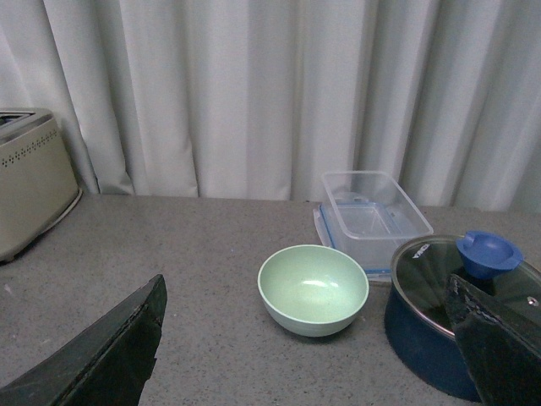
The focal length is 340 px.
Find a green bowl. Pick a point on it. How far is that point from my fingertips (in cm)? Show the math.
Where the fingertips would meet: at (297, 282), depth ≈ 10.0 cm
Green bowl: at (313, 285), depth ≈ 47.4 cm
Ahead = object depth - fingertip depth = 47.4 - 10.0 = 37.4 cm
Right of the fingertips ≈ 5.2 cm
Down from the fingertips ≈ 8.8 cm
Total distance = sqrt(ahead^2 + right^2 + down^2) = sqrt(37.4^2 + 5.2^2 + 8.8^2) = 38.8 cm
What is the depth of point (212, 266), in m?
0.528
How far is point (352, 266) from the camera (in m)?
0.447
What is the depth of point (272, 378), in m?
0.365
